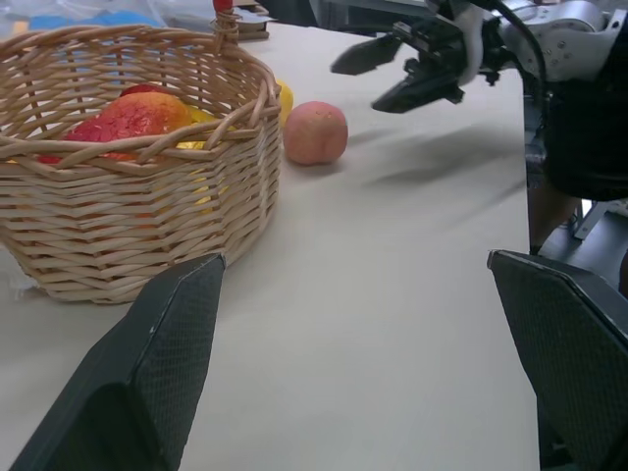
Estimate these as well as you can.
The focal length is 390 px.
(1) distance camera point column 271, row 130
(in millimetres) Roughly is fine. Answer in JSON.
Solution: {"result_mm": 227}
(2) More than 610 millimeters between the camera and point column 25, row 57? Answer in JSON.
Solution: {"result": false}
(3) So how far away from us is point column 399, row 215 in this picture? (in millimetres) Roughly is fine. Answer in JSON.
Solution: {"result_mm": 314}
